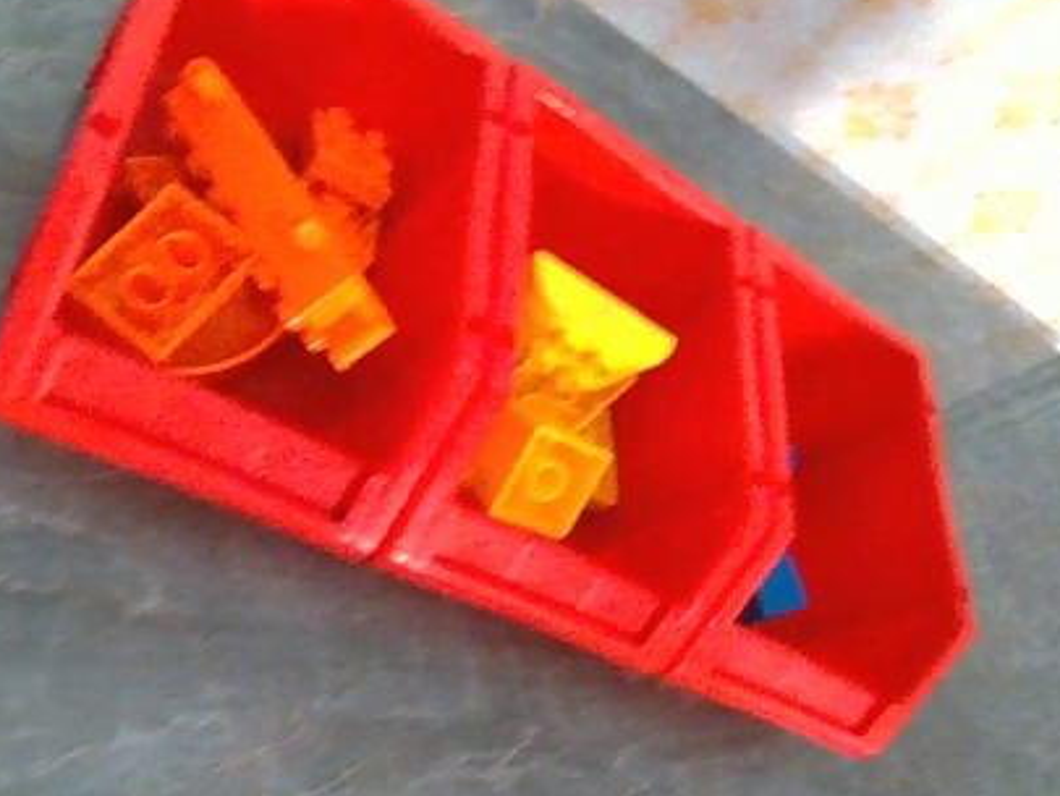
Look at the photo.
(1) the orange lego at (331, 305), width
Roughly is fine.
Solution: ~0.02 m
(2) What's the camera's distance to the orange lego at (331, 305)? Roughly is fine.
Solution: ~0.28 m
